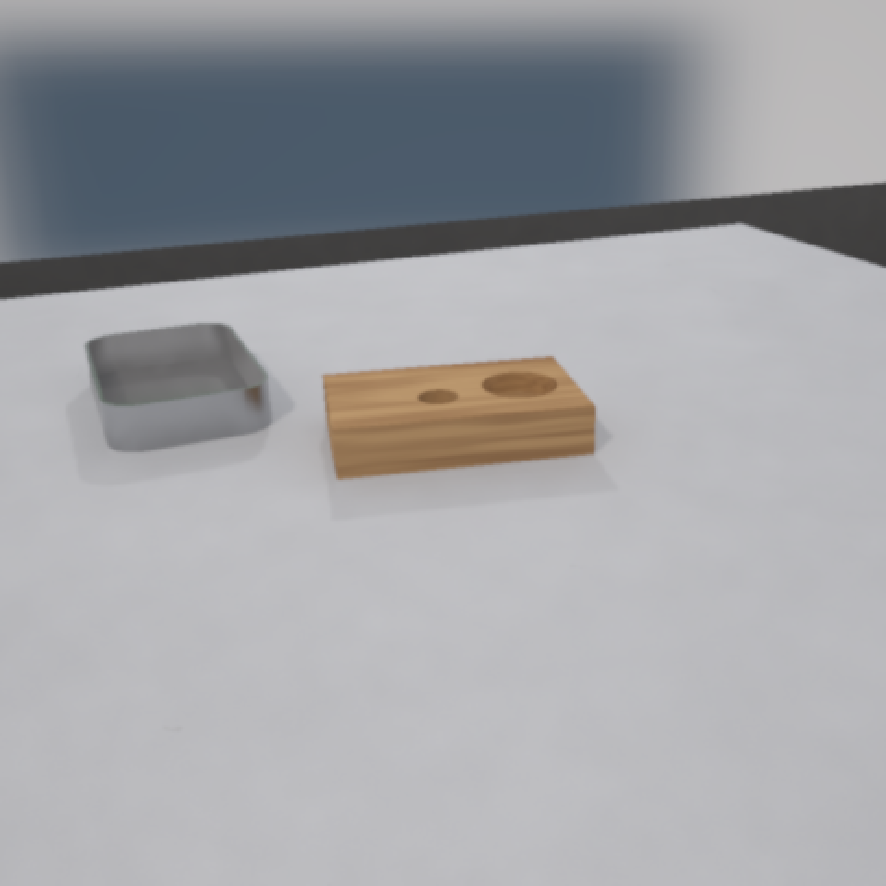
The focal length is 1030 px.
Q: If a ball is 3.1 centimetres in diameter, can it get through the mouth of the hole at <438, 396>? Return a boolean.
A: false
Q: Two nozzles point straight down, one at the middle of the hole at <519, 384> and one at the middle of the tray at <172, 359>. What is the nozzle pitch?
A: 14.1 centimetres
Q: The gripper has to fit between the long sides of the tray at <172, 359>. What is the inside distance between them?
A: 5.8 centimetres
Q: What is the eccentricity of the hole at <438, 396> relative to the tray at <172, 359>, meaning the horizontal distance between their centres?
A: 11.8 centimetres
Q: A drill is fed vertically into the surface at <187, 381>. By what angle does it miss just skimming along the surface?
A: 90 degrees
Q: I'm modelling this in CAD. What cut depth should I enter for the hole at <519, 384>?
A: 0.8 centimetres
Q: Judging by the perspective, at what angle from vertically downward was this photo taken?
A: 67 degrees
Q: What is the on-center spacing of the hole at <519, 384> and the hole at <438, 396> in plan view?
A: 3.1 centimetres
